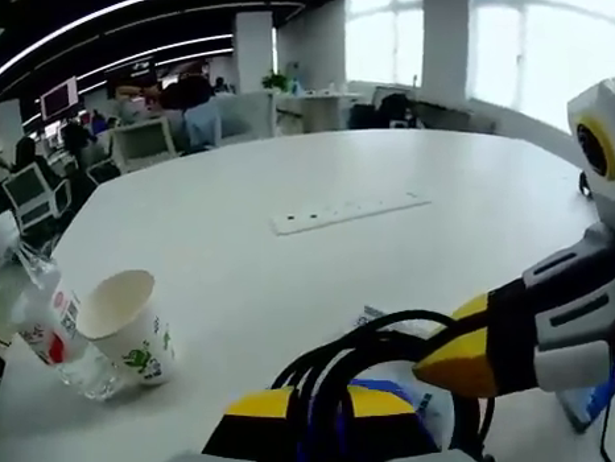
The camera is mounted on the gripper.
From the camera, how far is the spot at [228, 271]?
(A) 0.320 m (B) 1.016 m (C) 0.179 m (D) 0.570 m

A

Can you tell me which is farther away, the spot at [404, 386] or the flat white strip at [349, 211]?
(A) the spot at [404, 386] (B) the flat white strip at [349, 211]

B

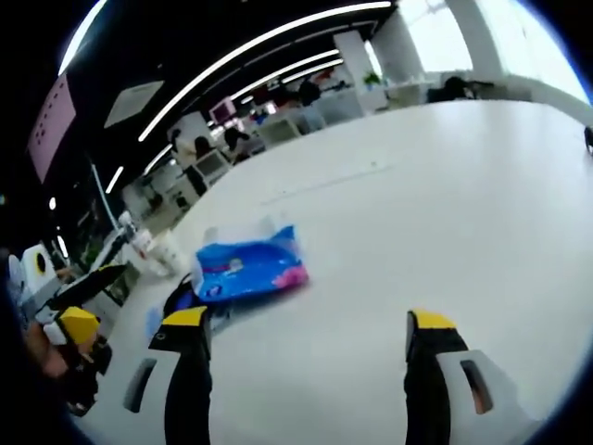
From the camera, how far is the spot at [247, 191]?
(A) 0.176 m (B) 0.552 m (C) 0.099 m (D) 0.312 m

B

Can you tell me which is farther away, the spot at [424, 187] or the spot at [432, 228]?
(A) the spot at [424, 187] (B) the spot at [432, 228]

A

